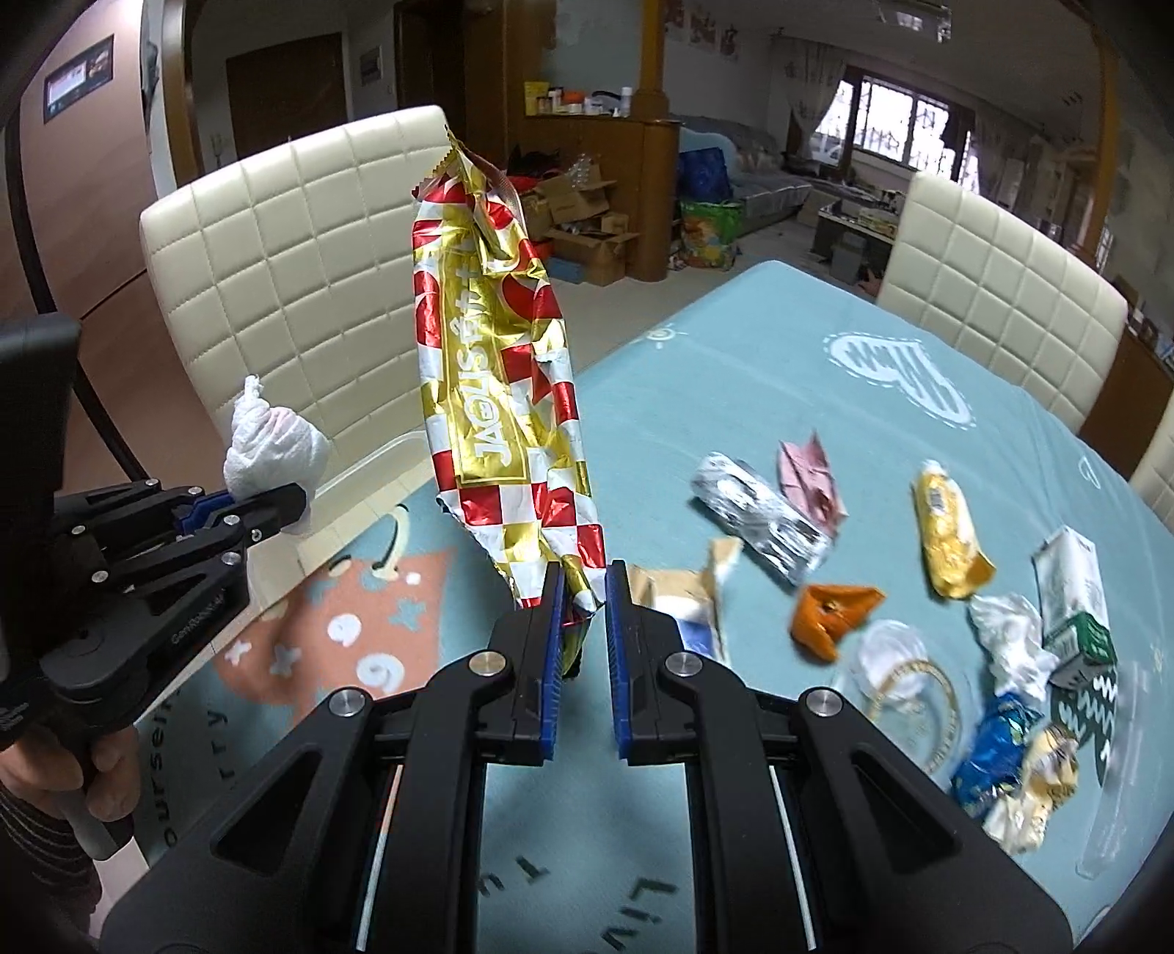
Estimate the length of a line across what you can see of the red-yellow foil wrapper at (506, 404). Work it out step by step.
Actual size ~ 4.8 cm
Endpoints: (426, 419), (574, 393)
Size in the image = sqrt((574 - 426)**2 + (419 - 393)**2) = 150 px
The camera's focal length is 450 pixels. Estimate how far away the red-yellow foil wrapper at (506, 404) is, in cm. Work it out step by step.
Distance = focal length * actual size / size in the image = 450 * 4.8 / 150 = 14.4 cm
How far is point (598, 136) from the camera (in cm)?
174.9
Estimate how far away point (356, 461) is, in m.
0.568
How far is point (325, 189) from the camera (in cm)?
35.9
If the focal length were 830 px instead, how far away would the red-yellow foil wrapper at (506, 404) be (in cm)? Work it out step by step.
Distance = focal length * actual size / size in the image = 830 * 4.8 / 150 = 26.6 cm
